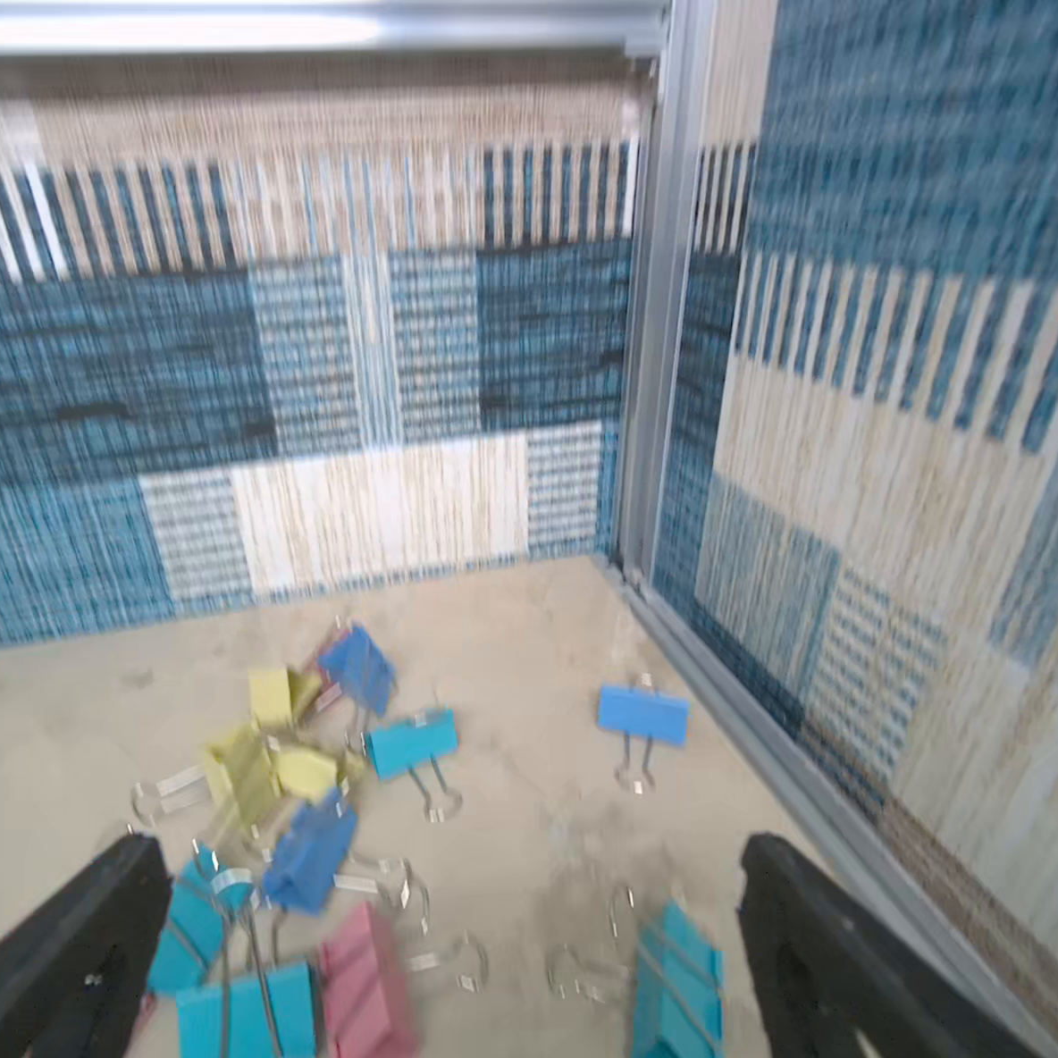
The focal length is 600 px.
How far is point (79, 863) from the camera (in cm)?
31.9
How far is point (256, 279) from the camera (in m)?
0.448
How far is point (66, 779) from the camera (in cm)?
36.6
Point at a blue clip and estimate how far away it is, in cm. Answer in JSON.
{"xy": [310, 854], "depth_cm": 29.4}
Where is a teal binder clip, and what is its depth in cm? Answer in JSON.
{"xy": [411, 743], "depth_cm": 35.8}
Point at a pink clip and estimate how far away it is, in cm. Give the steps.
Position in the image: (364, 985)
Opposite edges: (322, 998), (406, 980)
Apparent span = sqrt((406 - 322)^2 + (998 - 980)^2) = 86 px
Actual span ≈ 3.8 cm
Depth = focal length * actual span / apparent span = 600 * 3.8 / 86 = 26.5 cm
